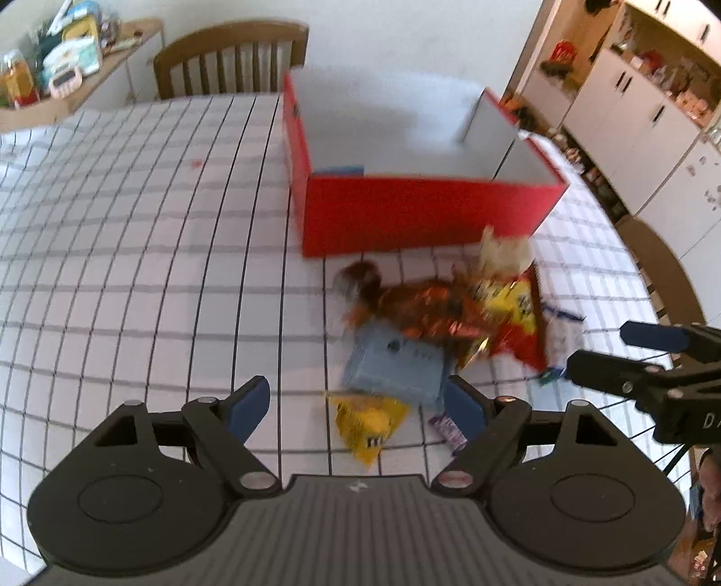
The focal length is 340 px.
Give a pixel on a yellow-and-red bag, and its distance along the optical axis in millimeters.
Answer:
[509, 307], 254 millimeters

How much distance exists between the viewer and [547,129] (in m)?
2.093

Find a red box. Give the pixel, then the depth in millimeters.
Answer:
(419, 212), 287 millimeters

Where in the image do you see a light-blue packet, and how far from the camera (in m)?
(397, 365), 0.265 m

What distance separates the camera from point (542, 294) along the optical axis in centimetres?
34.9

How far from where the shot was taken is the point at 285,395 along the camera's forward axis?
10.05 inches

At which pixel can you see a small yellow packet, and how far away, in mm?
(370, 424), 224 mm

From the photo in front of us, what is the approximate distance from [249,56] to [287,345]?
36.33 inches

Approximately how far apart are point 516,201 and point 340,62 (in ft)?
3.283

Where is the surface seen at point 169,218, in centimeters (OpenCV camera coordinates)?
(-20.6, -8.9, 32.2)

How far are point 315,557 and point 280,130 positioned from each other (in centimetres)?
48.2

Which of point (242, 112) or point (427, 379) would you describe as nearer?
point (427, 379)

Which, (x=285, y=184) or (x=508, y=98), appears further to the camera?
(x=508, y=98)

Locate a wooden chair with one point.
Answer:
[232, 55]

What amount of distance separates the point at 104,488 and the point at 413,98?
480 millimetres

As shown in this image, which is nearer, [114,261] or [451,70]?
[114,261]

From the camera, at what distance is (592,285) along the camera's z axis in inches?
14.72

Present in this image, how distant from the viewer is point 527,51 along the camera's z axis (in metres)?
2.049

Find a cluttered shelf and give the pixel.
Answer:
(68, 59)

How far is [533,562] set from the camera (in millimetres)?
35

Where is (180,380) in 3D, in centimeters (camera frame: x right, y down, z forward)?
(-14.4, 6.6, 24.5)

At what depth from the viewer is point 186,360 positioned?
0.254 metres

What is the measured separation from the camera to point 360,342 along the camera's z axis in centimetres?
28.1
